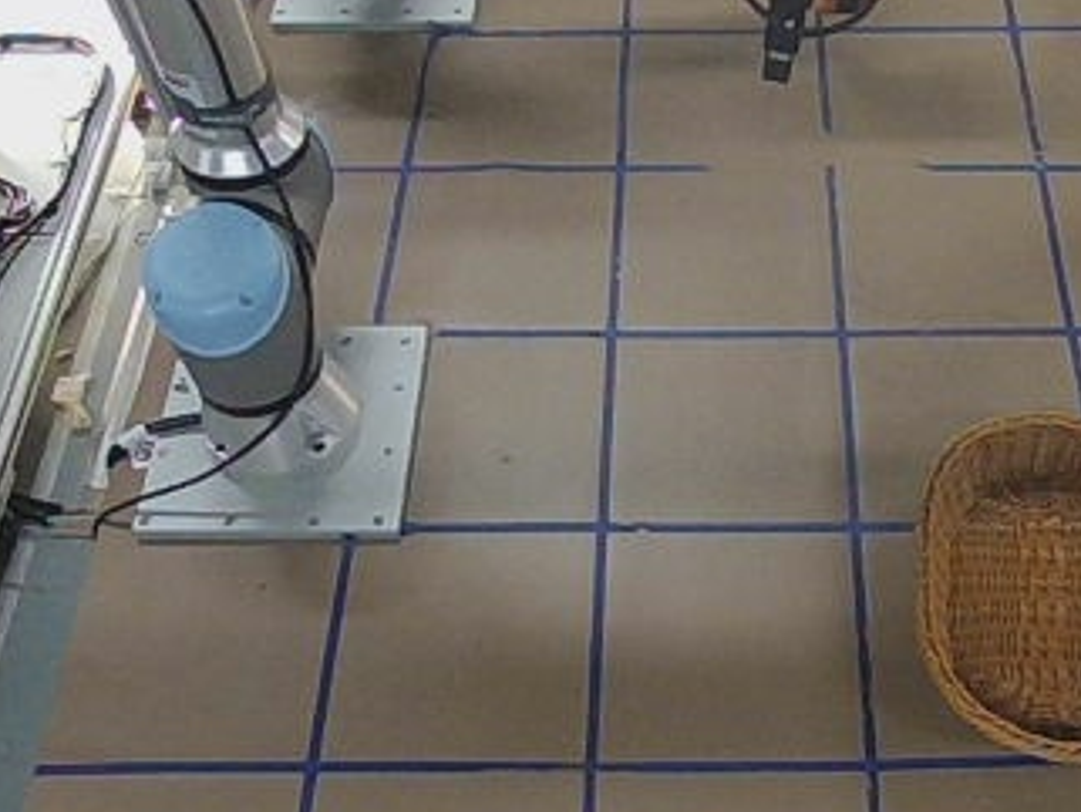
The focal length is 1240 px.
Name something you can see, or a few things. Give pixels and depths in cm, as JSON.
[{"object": "woven wicker basket", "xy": [1062, 587], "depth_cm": 112.6}]
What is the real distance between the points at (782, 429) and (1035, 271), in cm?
34.9
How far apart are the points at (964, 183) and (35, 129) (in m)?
1.971
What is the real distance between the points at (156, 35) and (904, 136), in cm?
81.8
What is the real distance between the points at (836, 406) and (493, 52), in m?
0.674
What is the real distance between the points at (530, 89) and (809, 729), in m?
0.889
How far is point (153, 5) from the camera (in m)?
0.935
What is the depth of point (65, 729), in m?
1.083
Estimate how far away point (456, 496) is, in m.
1.205
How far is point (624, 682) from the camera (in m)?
1.104
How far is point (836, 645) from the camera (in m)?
1.120
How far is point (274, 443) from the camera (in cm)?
115.1
